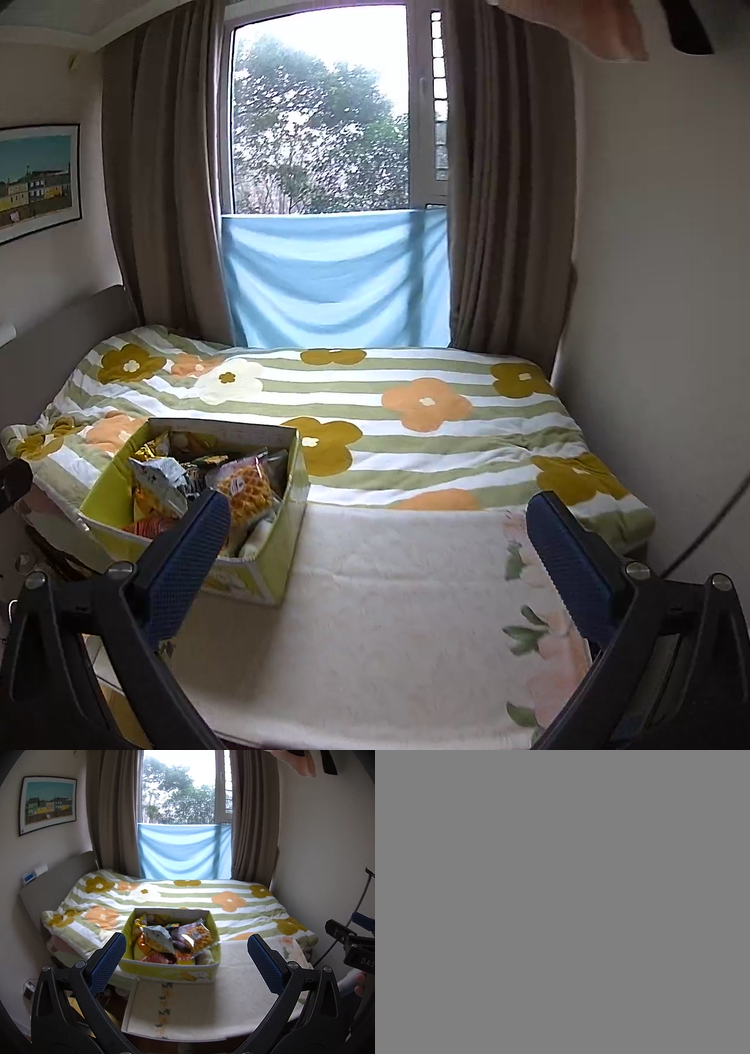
In this photo, does the blue cloth seen at (185, 850) lie less than 70 centimetres from the point the shot was taken from? -> no
Between the blue cloth seen at (185, 850) and the striped flower quilt seen at (187, 895), what's the distance? Answer in cm. A rough figure will do. Spell it out. -> sixty-four centimetres
Measure how much further back the waffle packet seen at (199, 937) is relative to the yellow-green cardboard box seen at (164, 971). Answer in cm. A rough figure will do. Spell it out. -> seven centimetres
Is the striped flower quilt seen at (187, 895) located more distant from the camera compared to the grey-blue bag seen at (159, 937)? -> yes
Which is nearer to the camera, would you say: point (116, 958) or point (205, 838)? -> point (116, 958)
